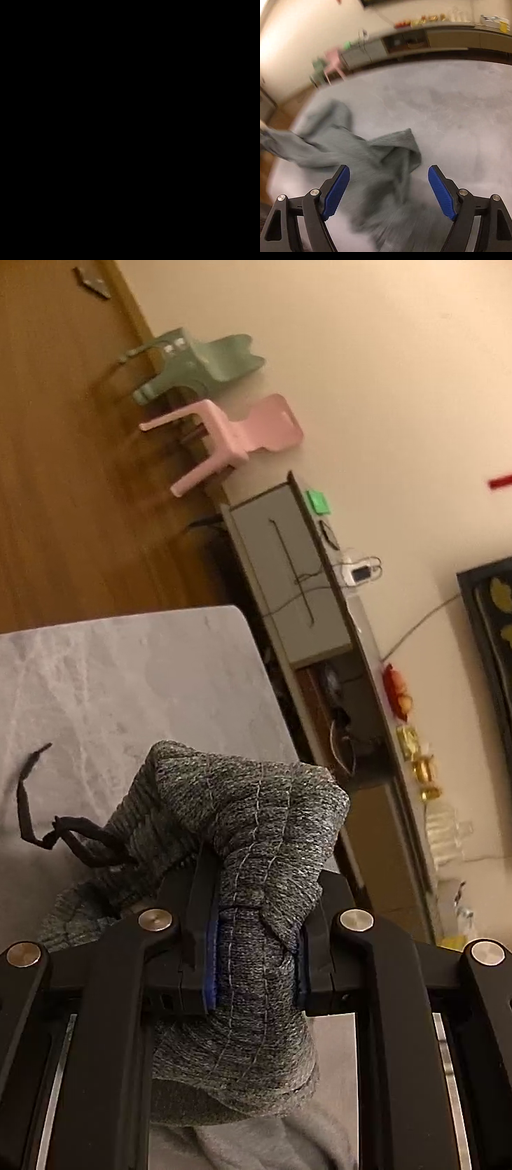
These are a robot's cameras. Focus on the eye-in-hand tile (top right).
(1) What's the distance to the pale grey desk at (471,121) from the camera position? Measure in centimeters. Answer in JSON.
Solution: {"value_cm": 26.5}
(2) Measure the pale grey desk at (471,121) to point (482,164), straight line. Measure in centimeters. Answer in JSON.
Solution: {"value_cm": 11.4}
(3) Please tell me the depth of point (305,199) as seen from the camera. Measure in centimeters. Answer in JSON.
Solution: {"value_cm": 6.1}
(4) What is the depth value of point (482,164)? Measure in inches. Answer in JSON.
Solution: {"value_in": 7.9}
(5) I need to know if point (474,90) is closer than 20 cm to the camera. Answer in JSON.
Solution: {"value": false}
